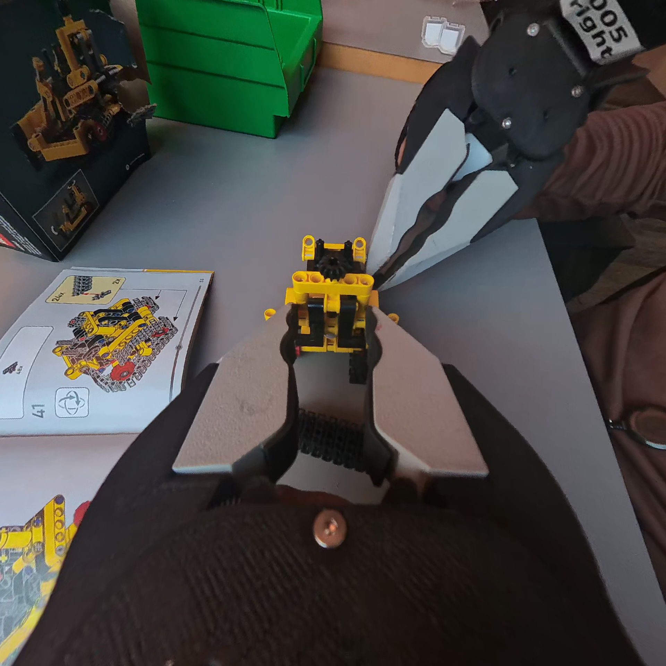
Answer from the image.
[INFO] nearer item, the black gear located at (328, 267) vs the dark set box located at (65, 126): The black gear
[INFO] camera-to-green bin located at (230, 60) distance: 248 millimetres
[INFO] foreground pick, the point at (356, 6) vs the open instruction booklet located at (108, 342): The open instruction booklet located at (108, 342)
[INFO] the point at (477, 343) camera distance: 209 millimetres
[INFO] the point at (231, 369) vs the point at (582, 628) nearer: The point at (582, 628)
